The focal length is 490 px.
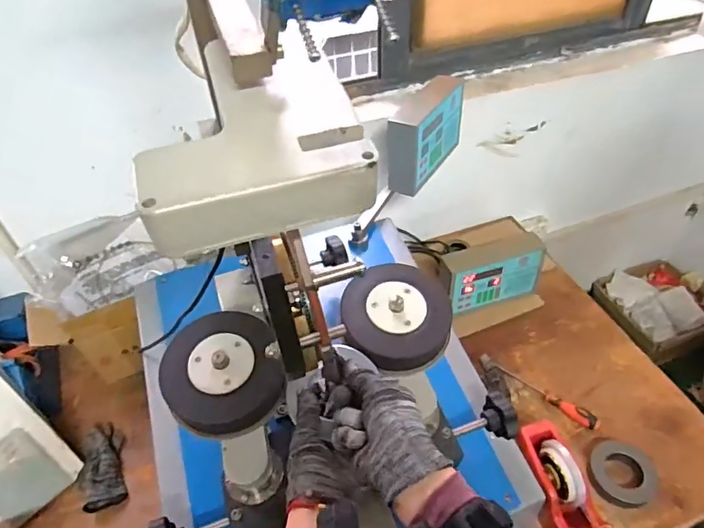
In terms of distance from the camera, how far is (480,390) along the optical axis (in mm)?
781

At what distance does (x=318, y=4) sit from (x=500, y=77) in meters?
1.045

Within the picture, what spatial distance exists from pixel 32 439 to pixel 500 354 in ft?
2.909

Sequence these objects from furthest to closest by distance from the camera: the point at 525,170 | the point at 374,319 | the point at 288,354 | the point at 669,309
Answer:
the point at 669,309 > the point at 525,170 > the point at 374,319 > the point at 288,354

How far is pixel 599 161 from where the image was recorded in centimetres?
133.2

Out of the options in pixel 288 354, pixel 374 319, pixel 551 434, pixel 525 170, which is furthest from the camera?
pixel 525 170

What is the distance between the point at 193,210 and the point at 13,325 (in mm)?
925

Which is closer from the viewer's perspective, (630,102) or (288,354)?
(288,354)

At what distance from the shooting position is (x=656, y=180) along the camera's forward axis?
60.34 inches

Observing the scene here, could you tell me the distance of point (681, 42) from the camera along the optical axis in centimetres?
118.7

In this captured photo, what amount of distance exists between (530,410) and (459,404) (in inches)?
11.02

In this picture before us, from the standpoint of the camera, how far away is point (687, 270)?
5.661ft

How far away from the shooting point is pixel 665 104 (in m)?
1.272

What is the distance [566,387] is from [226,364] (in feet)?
2.431

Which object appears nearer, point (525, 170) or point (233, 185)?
point (233, 185)

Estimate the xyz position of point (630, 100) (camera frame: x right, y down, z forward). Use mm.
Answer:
(695, -408, 1220)

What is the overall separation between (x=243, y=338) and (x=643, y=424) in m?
0.796

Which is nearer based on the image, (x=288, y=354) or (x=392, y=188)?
(x=288, y=354)

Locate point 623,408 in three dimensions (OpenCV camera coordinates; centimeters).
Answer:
(52.6, 28.0, 94.7)

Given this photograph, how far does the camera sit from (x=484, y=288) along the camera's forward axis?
1.061 meters

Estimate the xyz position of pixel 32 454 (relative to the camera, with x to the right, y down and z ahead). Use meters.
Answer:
(-0.546, 0.325, 0.834)

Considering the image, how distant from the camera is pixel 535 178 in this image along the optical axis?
128.5 cm

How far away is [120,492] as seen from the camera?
0.858 meters
